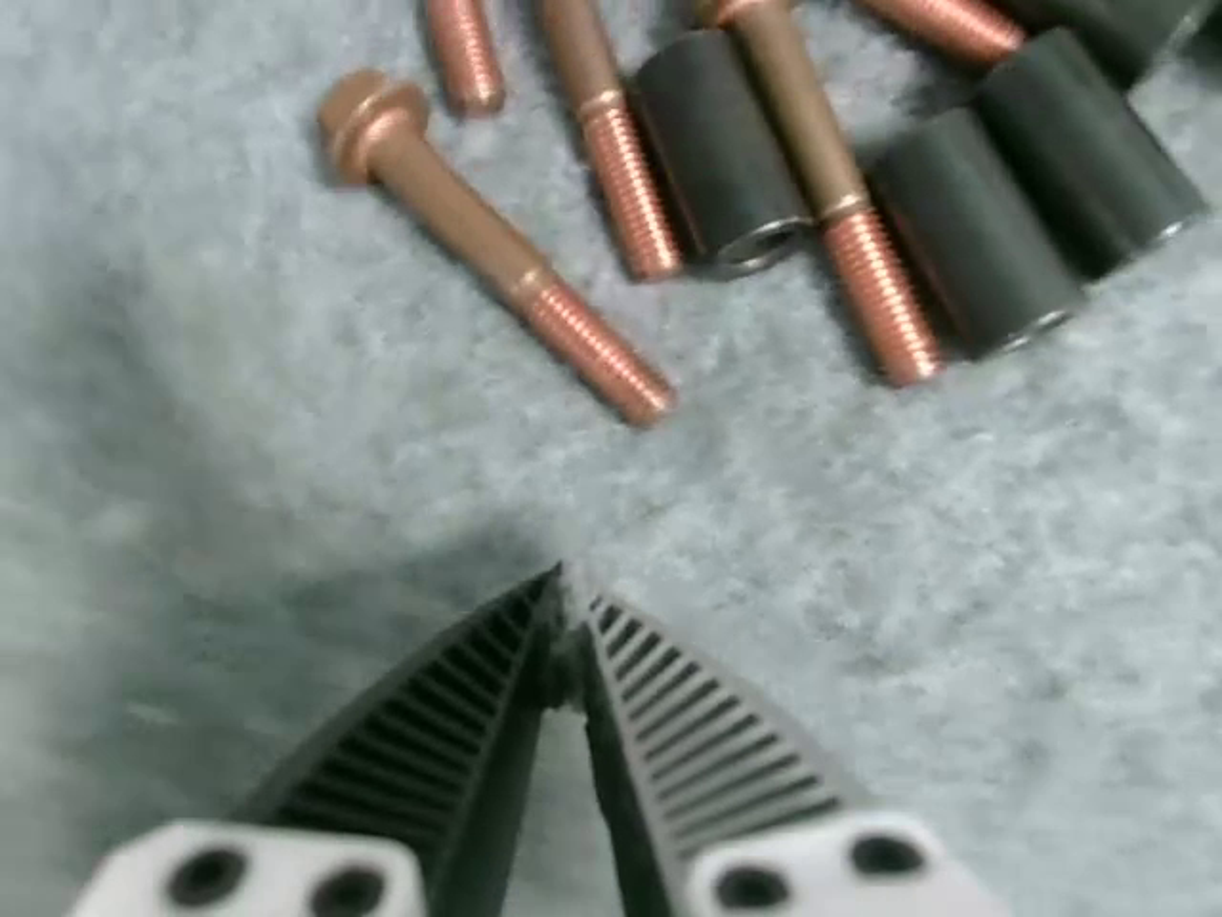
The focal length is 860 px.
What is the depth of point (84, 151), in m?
0.155
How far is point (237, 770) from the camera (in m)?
0.142
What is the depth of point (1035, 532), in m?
0.127
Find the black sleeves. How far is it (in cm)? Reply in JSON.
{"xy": [716, 153], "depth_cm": 12.7}
